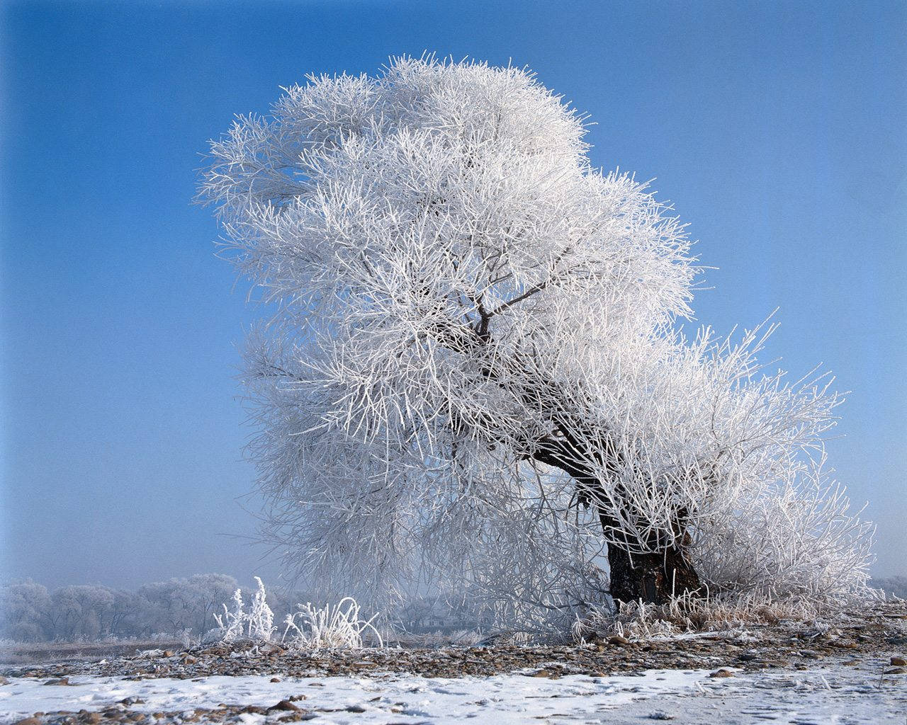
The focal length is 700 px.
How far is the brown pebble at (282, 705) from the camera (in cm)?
247.7
